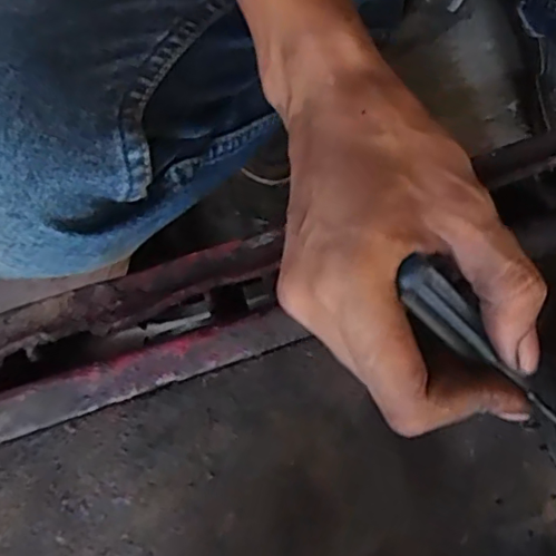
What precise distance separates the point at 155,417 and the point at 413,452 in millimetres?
126

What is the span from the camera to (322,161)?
0.730ft

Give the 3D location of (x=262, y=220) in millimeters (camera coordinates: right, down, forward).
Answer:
(-12, -59, 616)

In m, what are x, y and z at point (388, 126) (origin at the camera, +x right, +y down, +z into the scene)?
(0.041, -0.055, 0.217)

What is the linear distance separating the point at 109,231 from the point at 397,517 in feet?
0.617

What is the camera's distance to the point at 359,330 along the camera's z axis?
198 millimetres

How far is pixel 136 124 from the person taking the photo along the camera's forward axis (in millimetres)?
261

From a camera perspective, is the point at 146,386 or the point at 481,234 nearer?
the point at 481,234

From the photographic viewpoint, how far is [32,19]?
24.9 cm

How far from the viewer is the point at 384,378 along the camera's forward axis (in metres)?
0.198

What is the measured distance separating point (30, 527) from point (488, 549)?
8.47 inches

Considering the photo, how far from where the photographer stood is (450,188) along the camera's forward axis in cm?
21.0

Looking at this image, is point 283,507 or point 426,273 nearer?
point 426,273

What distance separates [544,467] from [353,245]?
176mm

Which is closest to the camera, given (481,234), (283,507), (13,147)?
(481,234)

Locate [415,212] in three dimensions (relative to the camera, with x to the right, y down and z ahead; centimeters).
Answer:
(4.8, -2.3, 20.6)

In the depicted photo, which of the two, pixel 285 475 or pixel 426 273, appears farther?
pixel 285 475

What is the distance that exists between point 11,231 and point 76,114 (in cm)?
5.2

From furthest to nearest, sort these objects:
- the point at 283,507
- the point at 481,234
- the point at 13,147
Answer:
the point at 283,507, the point at 13,147, the point at 481,234

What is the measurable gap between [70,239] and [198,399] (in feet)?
0.331

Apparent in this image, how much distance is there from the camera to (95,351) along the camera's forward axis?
343 millimetres

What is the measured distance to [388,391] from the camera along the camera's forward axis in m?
0.199

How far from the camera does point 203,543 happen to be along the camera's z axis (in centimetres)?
31.1
